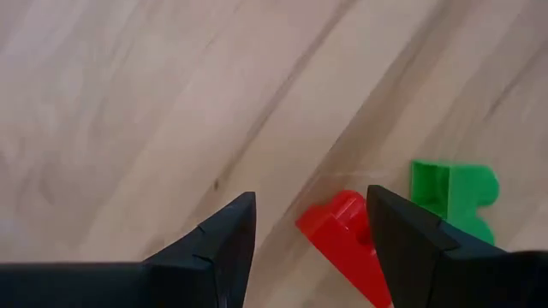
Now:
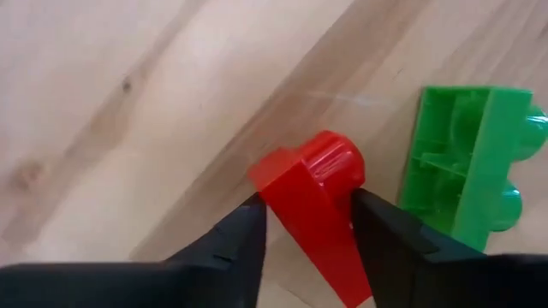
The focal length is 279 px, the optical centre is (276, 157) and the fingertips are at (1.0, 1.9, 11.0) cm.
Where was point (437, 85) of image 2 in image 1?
[421, 160]
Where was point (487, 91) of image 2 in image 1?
[448, 169]
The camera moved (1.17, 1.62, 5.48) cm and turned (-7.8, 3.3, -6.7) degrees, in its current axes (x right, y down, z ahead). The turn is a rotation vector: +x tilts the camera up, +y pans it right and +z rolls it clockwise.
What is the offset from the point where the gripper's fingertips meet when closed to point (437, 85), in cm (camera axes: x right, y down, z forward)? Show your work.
Match in image 1: (421, 160)
Lens distortion: small
Without the rotation = (421, 160) rotated by (7.8, -3.3, 6.7) degrees = (403, 138)
Disparity in y = 138 - 85 = 53 px
Pixels from centre = 138 - 157 = -19 px
Depth = (focal length * move down - pixels from centre * move ahead) / disparity = (279 * 1.62 - (-19) * 5.48) / 53 = (451.98 - (-104.12)) / 53 = 556.1 / 53 = 10.5 cm
Right of the camera = (x - centre x) * depth / focal length = (437 - 276) * 10.5 / 279 = 6.1 cm
Down from the camera = (y - centre y) * depth / focal length = (85 - 157) * 10.5 / 279 = -2.7 cm
From the fingertips = (right, down, depth) - fingertips = (6.1, -2.7, 10.5) - (1.0, 1.9, 11.0) = (5.1, -4.6, -0.5) cm
Between the fingers? no
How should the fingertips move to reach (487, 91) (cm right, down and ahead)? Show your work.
Match in image 1: (448, 169)
Lens distortion: small
Without the rotation = (448, 169) rotated by (7.8, -3.3, 6.7) degrees = (426, 150)
Disparity in x = 426 - 487 = -61 px
Pixels from centre = 426 - 276 = 150 px
Depth = (focal length * move right - pixels from centre * move ahead) / disparity = (279 * 1.17 - 150 * 5.48) / (-61) = (326.43 - 822) / (-61) = -495.57 / (-61) = 8.1 cm
Right of the camera: about 6.3 cm
Down from the camera: about -1.9 cm
From the fingertips = (right, down, depth) - fingertips = (6.3, -1.9, 8.1) - (1.0, 1.9, 11.0) = (5.3, -3.8, -2.9) cm
Between the fingers? no
